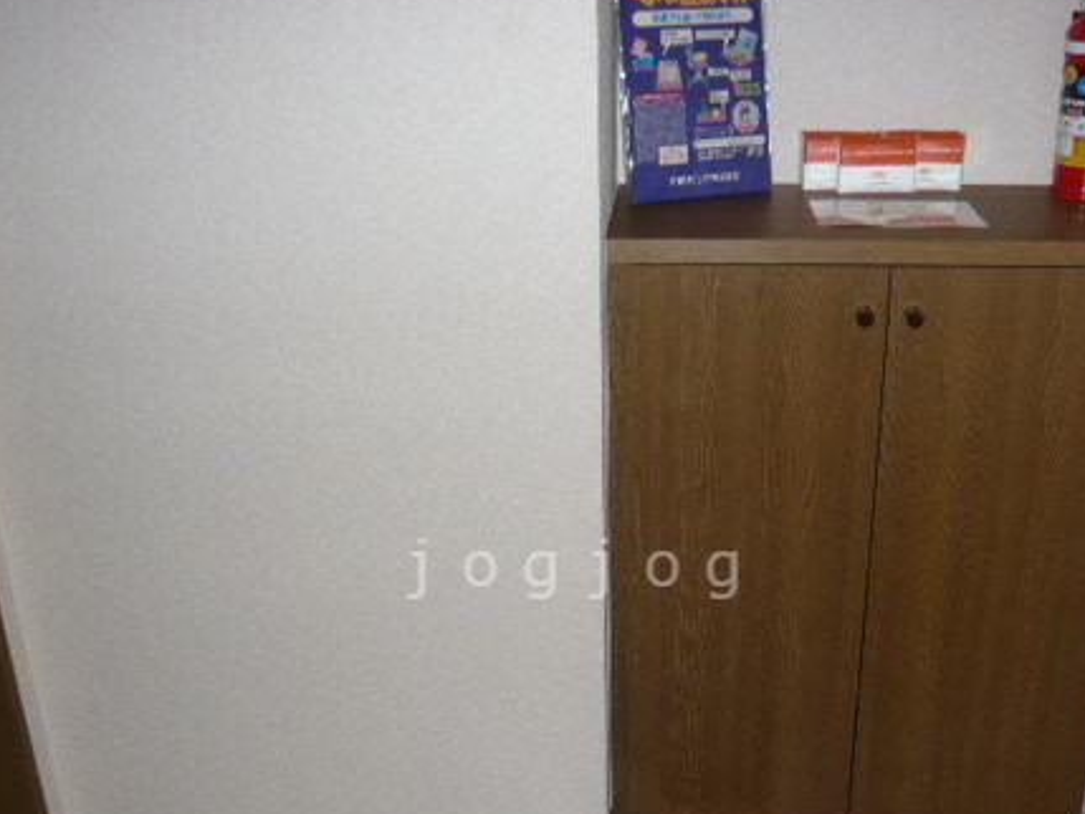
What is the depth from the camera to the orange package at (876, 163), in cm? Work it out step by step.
Edges: (839, 163), (916, 163)
Actual span across the view ≈ 11.3 cm
Apparent span = 916 - 839 = 77 px
Focal length ≈ 1310 px
Distance = focal length × actual span / apparent span = 1310 × 11.3 / 77 = 192.2 cm
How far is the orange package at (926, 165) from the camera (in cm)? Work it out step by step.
Edges: (888, 134), (966, 134)
Actual span across the view ≈ 11.5 cm
Apparent span = 966 - 888 = 78 px
Distance = focal length × actual span / apparent span = 1310 × 11.5 / 78 = 193.1 cm
